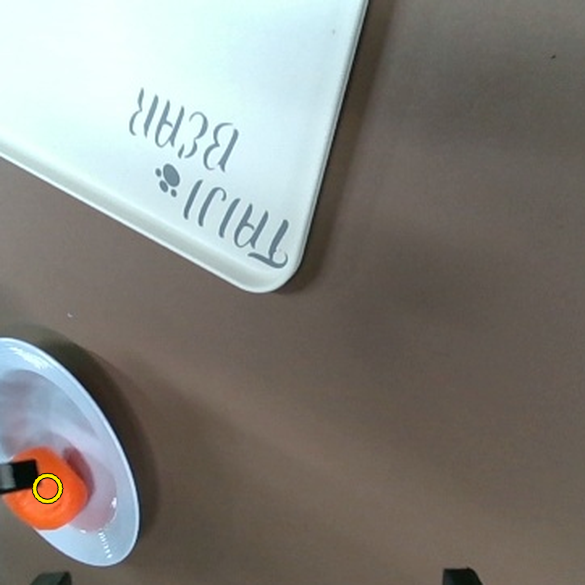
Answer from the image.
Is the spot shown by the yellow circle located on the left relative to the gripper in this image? Yes.
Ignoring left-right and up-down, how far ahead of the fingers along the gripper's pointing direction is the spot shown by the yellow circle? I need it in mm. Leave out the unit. 369
